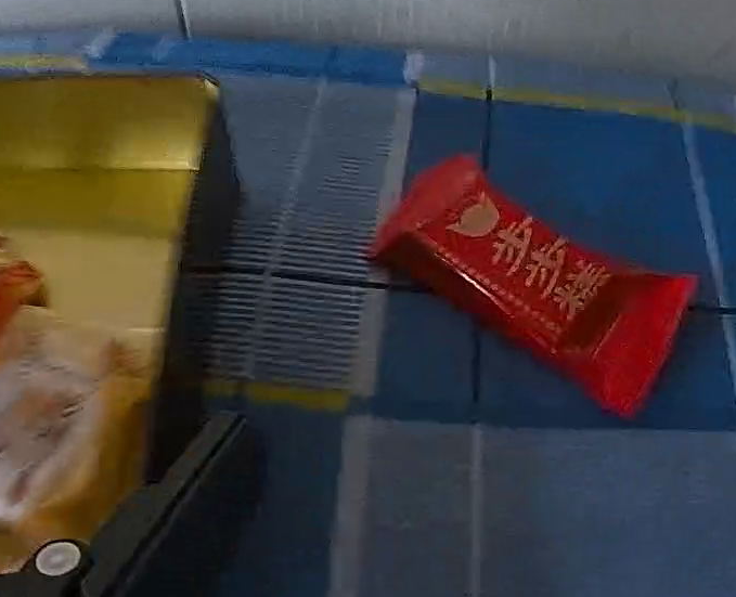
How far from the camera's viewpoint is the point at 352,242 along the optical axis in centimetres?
26.0

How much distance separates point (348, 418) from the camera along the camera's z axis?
0.728ft

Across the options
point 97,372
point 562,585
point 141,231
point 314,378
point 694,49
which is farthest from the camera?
point 694,49

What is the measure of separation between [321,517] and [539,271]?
114 mm

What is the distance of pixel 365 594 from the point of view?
0.625 ft

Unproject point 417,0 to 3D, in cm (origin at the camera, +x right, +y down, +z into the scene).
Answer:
(2.2, -16.1, 33.6)

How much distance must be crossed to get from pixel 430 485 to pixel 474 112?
0.172m

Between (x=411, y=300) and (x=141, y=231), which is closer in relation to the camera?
(x=411, y=300)

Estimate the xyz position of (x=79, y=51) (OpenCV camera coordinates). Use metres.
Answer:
(-0.170, -0.128, 0.331)

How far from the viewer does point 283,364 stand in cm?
23.4

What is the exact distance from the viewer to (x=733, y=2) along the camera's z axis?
299 millimetres

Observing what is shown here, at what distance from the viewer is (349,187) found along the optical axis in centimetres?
27.4

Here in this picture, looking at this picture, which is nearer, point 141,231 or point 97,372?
point 97,372

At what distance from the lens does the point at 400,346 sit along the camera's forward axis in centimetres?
23.6

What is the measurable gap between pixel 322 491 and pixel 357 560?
0.025 m

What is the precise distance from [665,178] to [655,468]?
0.135 meters

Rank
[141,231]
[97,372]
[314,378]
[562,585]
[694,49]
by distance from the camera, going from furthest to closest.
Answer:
[694,49]
[141,231]
[314,378]
[97,372]
[562,585]

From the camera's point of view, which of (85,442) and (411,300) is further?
(411,300)

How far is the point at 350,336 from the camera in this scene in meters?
0.239

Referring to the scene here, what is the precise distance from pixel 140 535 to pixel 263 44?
0.295 metres

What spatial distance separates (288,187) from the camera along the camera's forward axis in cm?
27.6

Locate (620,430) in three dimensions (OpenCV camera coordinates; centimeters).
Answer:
(8.4, 4.7, 21.2)

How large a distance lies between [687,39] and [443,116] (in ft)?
0.533
